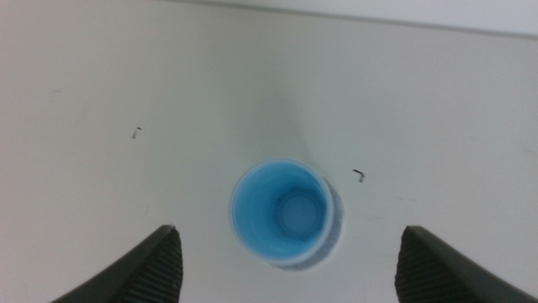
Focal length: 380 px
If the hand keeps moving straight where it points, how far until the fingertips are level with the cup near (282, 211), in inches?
7.9 in
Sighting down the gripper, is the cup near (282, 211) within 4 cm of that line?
No
